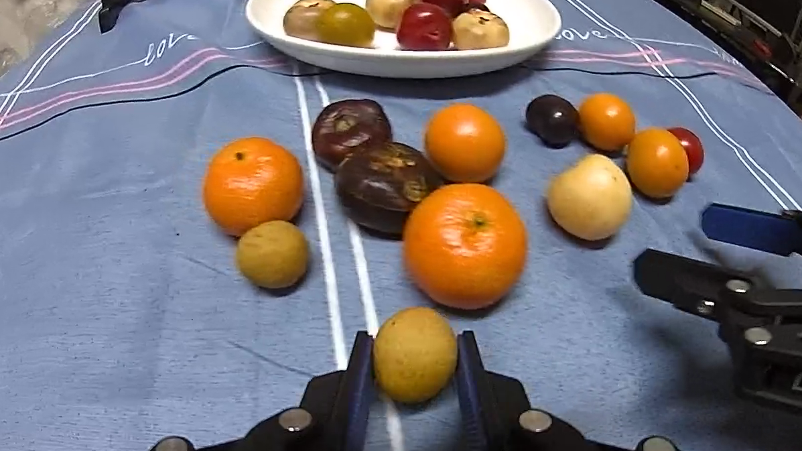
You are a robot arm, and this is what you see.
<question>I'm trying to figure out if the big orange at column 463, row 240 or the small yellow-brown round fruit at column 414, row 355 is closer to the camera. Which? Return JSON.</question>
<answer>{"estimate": "small yellow-brown round fruit"}</answer>
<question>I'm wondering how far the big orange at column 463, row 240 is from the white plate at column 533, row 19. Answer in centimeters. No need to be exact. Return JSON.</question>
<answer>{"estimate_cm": 27}</answer>
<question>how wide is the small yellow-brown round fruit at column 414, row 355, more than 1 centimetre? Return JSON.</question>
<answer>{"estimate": true}</answer>
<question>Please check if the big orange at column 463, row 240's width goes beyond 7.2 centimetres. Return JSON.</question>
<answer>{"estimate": false}</answer>
